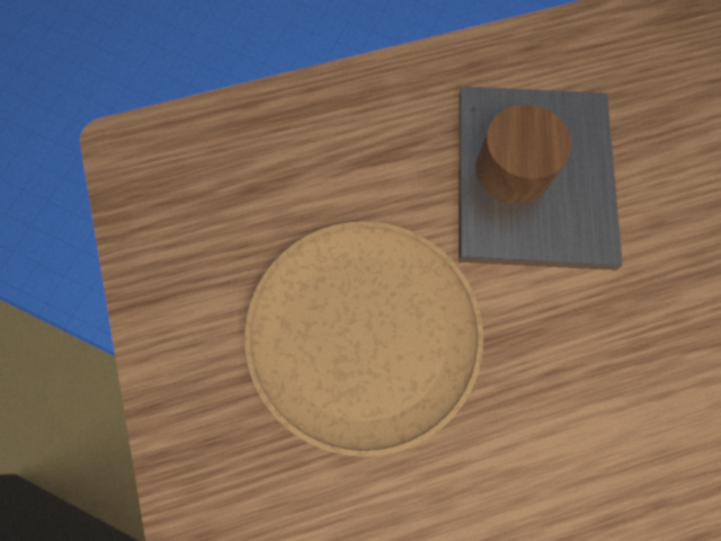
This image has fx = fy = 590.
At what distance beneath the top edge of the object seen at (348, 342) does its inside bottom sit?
0.4 inches

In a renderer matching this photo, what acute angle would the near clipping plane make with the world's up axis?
72 deg

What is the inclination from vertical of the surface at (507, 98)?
90 deg

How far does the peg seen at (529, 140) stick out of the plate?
1.4 inches

